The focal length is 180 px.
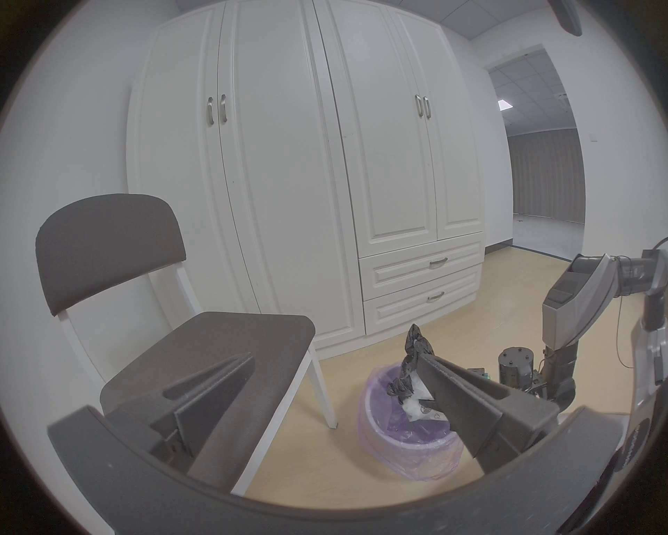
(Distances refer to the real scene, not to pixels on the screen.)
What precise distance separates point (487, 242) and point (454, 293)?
1359mm

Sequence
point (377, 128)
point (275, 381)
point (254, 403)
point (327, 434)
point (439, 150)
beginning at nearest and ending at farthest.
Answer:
point (254, 403)
point (275, 381)
point (327, 434)
point (377, 128)
point (439, 150)

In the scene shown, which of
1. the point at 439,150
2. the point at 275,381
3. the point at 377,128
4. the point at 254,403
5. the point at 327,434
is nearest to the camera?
the point at 254,403

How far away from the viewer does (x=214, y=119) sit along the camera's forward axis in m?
0.412

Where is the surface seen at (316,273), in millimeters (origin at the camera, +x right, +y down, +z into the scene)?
(-60, 18, 648)

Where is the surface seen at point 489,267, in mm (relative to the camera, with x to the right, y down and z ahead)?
(1454, -8, 1346)

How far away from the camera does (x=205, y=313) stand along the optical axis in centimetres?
42.2

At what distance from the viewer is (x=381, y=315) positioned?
2.550 feet

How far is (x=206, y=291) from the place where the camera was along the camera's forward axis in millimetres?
564

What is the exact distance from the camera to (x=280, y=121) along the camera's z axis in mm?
472

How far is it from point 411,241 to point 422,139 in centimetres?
44.0

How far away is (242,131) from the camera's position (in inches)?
17.80

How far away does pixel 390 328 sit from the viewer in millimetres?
825

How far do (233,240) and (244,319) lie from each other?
0.296 metres

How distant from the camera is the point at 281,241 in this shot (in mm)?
587

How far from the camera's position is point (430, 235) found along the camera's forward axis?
728mm

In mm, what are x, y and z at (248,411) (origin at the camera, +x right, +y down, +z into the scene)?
(-99, 169, 165)

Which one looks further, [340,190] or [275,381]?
[340,190]

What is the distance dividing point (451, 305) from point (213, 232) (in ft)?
3.848

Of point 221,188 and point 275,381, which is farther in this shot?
point 221,188

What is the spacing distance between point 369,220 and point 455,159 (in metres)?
0.555

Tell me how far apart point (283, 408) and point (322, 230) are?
516 millimetres

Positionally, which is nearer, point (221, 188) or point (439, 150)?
point (221, 188)
